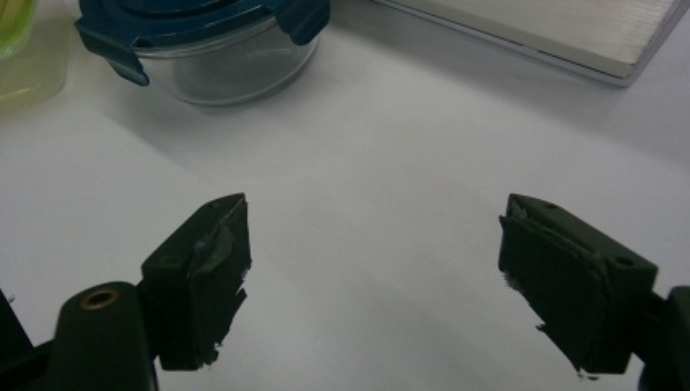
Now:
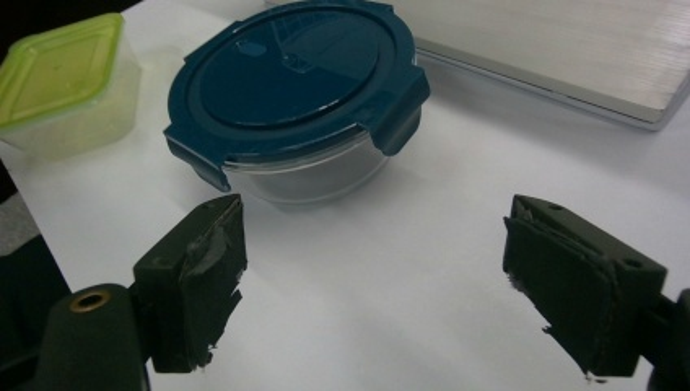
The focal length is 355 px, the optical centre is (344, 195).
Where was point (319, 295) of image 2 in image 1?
[270, 264]
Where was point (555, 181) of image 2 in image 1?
[522, 140]
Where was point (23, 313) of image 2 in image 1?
out of view
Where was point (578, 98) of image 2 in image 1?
[548, 53]
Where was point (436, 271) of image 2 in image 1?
[396, 235]
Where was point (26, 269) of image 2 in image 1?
out of view
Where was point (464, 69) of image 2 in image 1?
[431, 23]
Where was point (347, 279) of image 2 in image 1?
[301, 246]
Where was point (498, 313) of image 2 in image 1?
[460, 278]
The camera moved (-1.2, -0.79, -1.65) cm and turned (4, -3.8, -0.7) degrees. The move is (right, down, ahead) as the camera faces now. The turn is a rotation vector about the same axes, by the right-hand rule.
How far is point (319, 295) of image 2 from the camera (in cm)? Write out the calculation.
Same point in image 1: (270, 264)
Lens distortion: small
Corrected for the turn = (270, 264) rotated by (-4, 3.8, 0.7) degrees = (292, 288)
Disparity in x = 292 - 319 = -27 px
Pixels from centre = 292 - 344 = -52 px
Depth = (focal length * move right - pixels from centre * move ahead) / disparity = (355 * (-1.2) - (-52) * (-1.65)) / (-27) = (-426 - 85.8) / (-27) = -511.8 / (-27) = 19.0 cm
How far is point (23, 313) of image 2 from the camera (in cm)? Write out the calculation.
Same point in image 1: out of view, so can't triangulate
Depth by eye: about 28.7 cm
